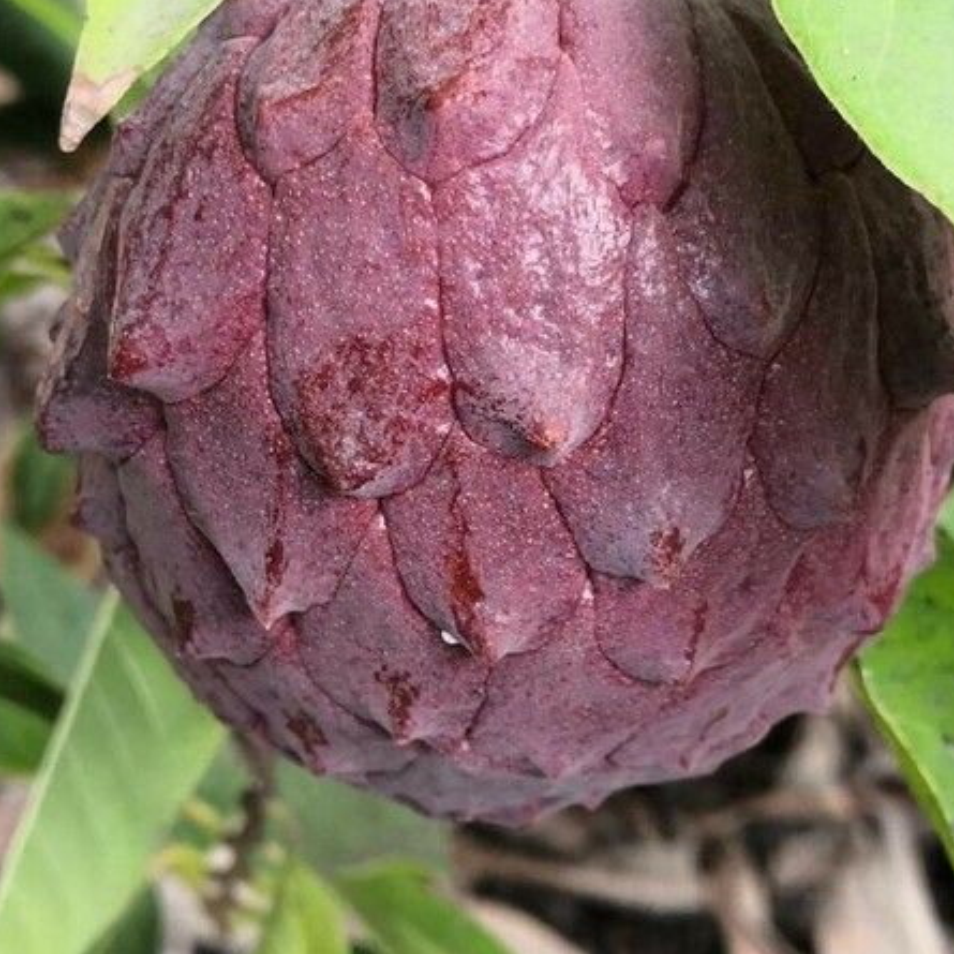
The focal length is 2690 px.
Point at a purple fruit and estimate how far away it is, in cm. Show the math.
Pixel: (509, 369)
Opposite edges: (110, 164), (914, 569)
Size in the image = √((914 - 110)² + (569 - 164)²) = 900 px
Real size ≈ 9.3 cm
Distance from the camera = focal length · real size / size in the image = 2690 · 9.3 / 900 = 27.8 cm
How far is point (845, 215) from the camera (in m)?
0.283
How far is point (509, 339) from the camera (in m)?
0.268
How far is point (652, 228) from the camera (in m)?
0.271
